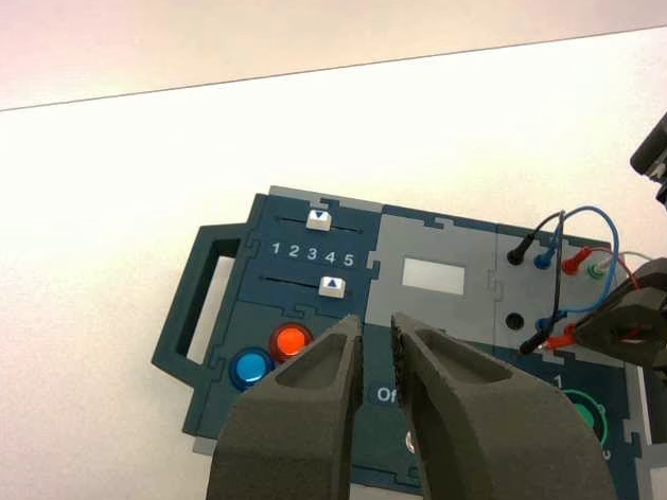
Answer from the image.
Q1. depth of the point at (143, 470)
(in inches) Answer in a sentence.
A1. In this image, the depth of the point at (143, 470) is roughly 14.7 inches.

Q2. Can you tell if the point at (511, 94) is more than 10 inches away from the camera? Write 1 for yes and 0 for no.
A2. 1

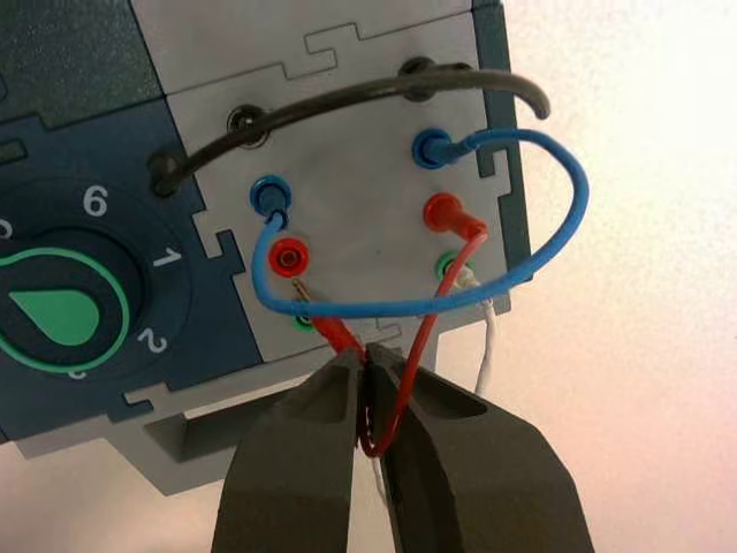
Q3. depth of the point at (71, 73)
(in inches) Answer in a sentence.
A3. In this image, the depth of the point at (71, 73) is roughly 5.3 inches.

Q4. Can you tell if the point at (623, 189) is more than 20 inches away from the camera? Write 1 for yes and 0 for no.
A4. 0

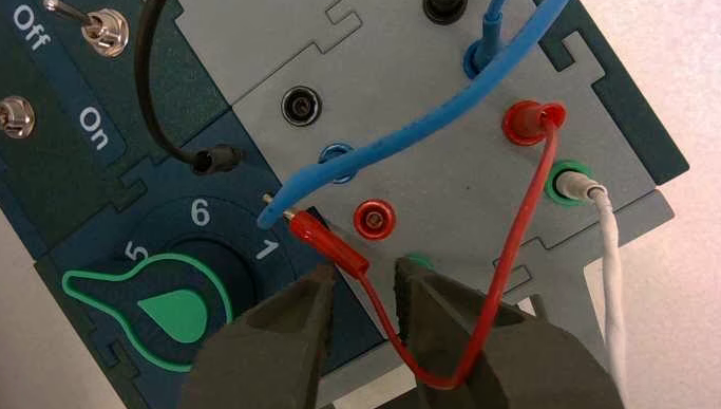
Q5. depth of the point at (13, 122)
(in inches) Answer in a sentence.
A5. In this image, the depth of the point at (13, 122) is roughly 6.4 inches.

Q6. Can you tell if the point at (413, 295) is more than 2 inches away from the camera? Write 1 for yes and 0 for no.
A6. 1

